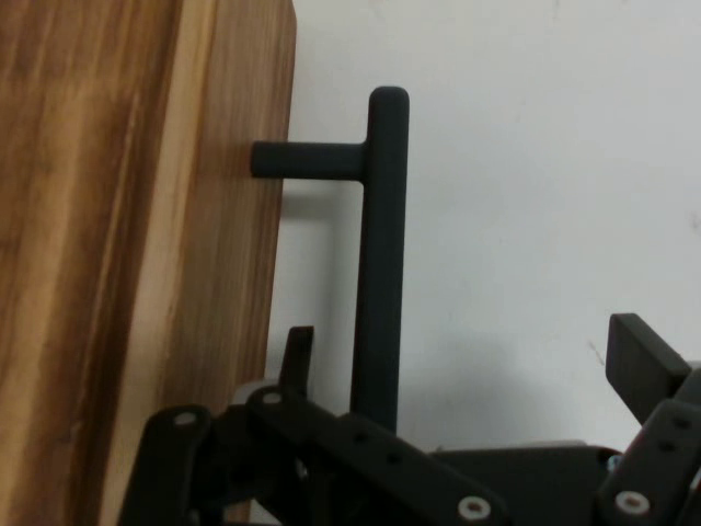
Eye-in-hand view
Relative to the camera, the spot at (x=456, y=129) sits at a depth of 0.29 meters.
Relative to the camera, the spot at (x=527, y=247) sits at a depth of 0.27 meters.
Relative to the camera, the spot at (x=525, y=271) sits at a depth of 0.27 meters.
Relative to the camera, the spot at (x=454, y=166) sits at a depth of 0.28 meters.
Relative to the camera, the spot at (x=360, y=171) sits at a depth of 0.22 meters.
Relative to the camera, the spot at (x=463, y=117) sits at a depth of 0.29 meters.
